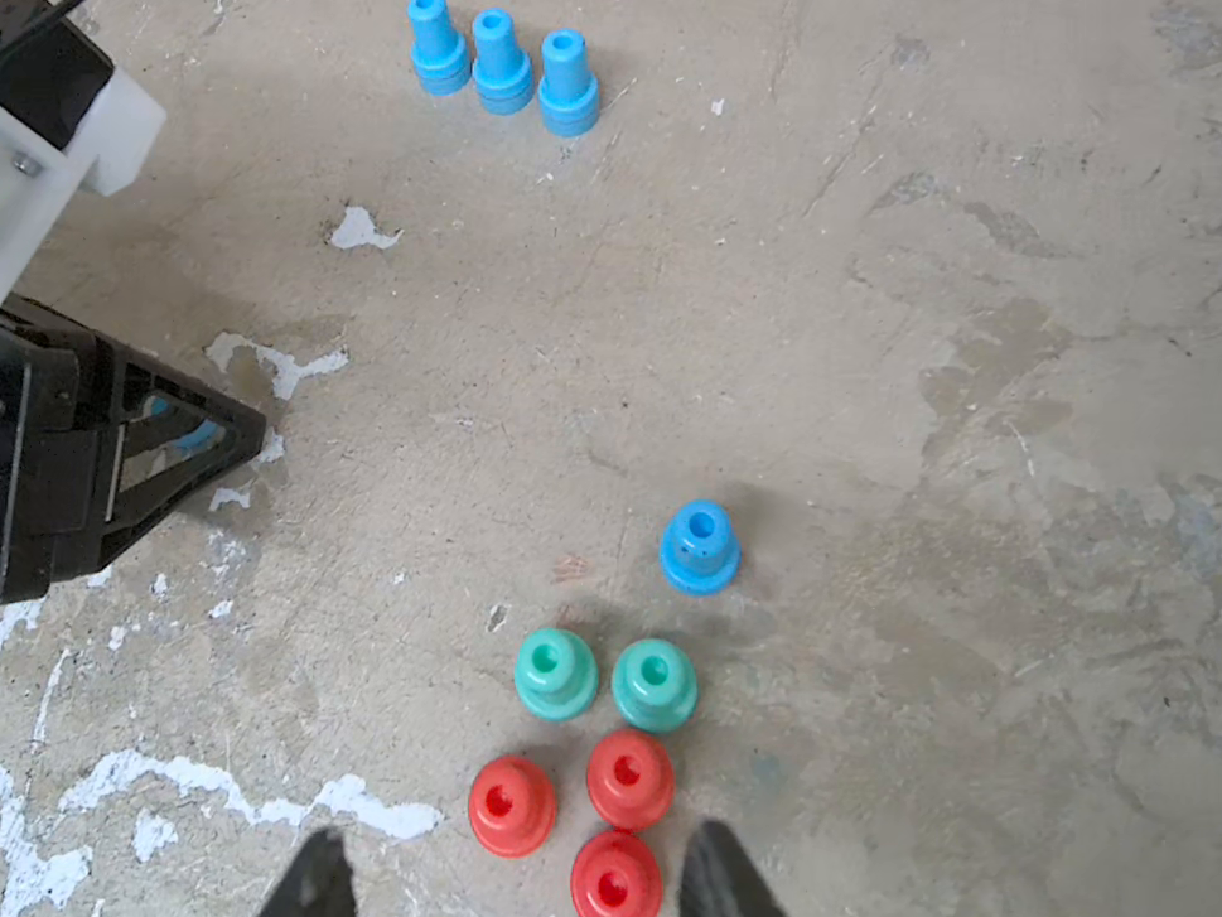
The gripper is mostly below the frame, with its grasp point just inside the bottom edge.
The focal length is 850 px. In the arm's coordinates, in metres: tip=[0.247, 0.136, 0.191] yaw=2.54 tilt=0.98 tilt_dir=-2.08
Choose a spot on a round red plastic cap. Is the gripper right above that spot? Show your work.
Round red plastic cap: at (619, 887)
Spot straight below the gripper: (593, 886)
Gap right in the picture: about 0.006 m
Gap up in the picture: about 0.000 m
Picture right, in the arm's axes = (cos(yaw), sin(yaw)) = (cos(2.54), sin(2.54)) = (-0.824, 0.566)
Picture up, in the arm's axes = (-sin(yaw), cos(yaw)) = (-0.566, -0.824)
Move = gap right * picture right + gap up * picture up = 0.006 * (-0.824, 0.566) + 0.000 * (-0.566, -0.824) = (-0.005, 0.003) m
Goal = tip + move = (0.247, 0.136) + (-0.005, 0.003) = (0.242, 0.139) m
Length of the move = sqrt((-0.005)^2 + 0.003^2) = 0.006 m
Lined up (within 0.02 m)? 0.006 < 0.02, so yes
